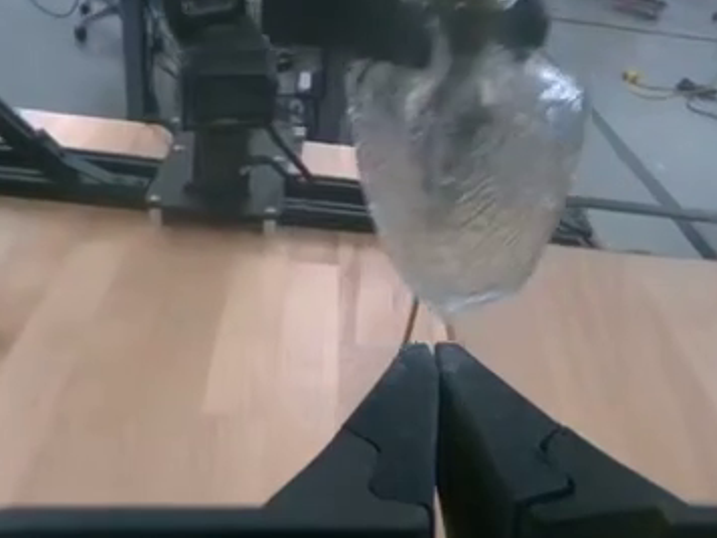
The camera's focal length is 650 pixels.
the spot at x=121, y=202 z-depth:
62.6 cm.
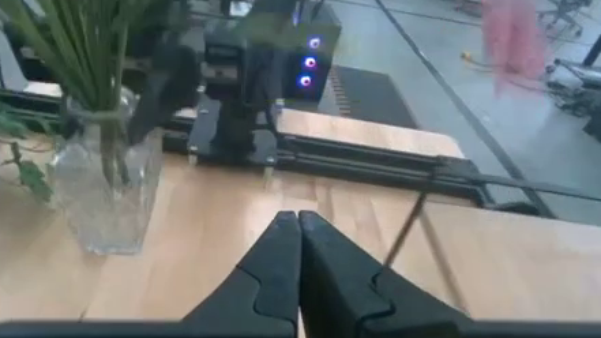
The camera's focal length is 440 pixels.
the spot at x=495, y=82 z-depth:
358.8 cm.
